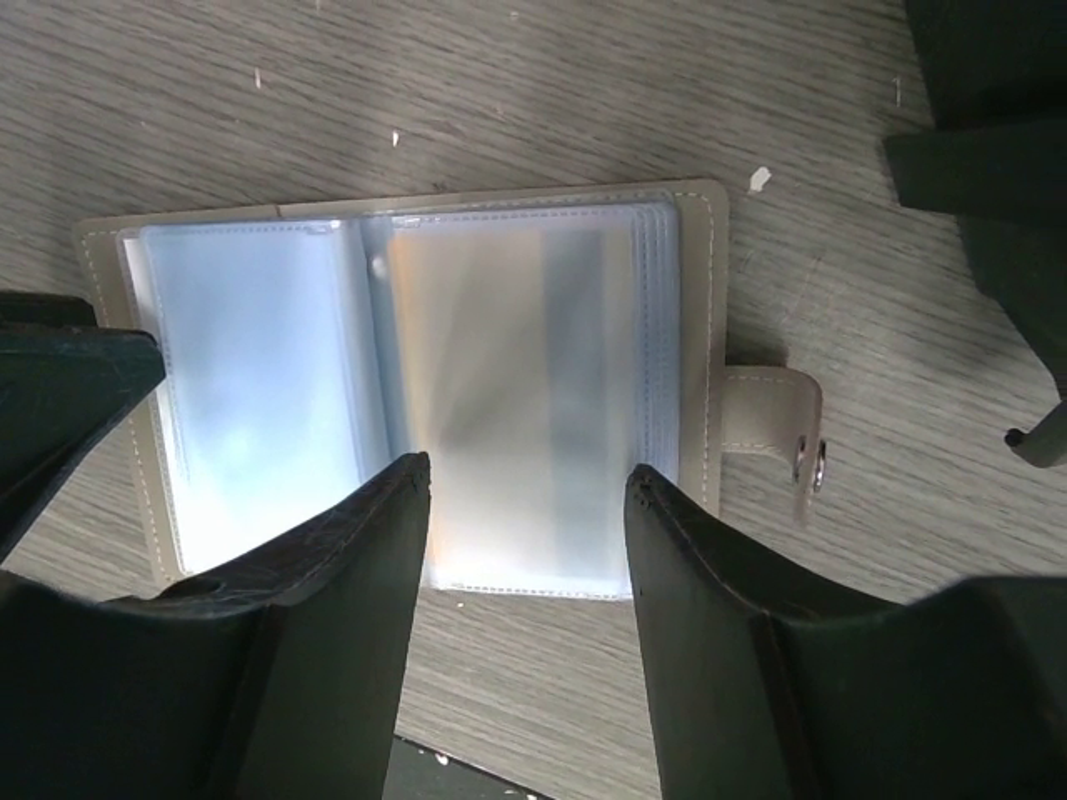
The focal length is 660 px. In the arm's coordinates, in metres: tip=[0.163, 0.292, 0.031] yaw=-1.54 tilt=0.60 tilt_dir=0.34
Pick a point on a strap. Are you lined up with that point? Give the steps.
Strap: pixel (772, 404)
Spot straight below the gripper: (533, 460)
Error right in the image ≈ 0.054 m
Error up in the image ≈ 0.018 m
Image right, in the arm's axes = (cos(yaw), sin(yaw)) = (cos(-1.54), sin(-1.54)) = (0.031, -1.000)
Image up, in the arm's axes = (-sin(yaw), cos(yaw)) = (1.000, 0.031)
Move = error right × image right + error up × image up = 0.054 × (0.031, -1.000) + 0.018 × (1.000, 0.031) = (0.020, -0.053) m
New position = tip + move = (0.163, 0.292) + (0.020, -0.053) = (0.183, 0.239) m
Distance to move = √(0.020² + (-0.053)²) = 0.057 m
Lined up (within 0.02 m)? 0.057 ≥ 0.02, so no
